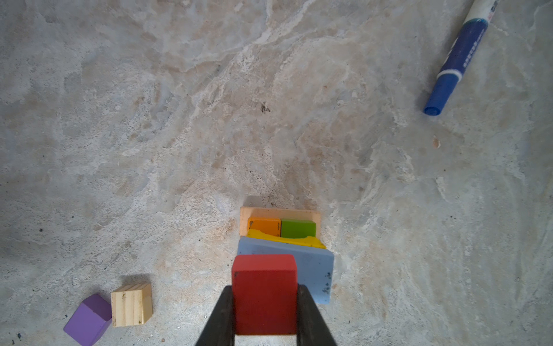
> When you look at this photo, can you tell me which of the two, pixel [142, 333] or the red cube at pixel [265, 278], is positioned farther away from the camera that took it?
pixel [142, 333]
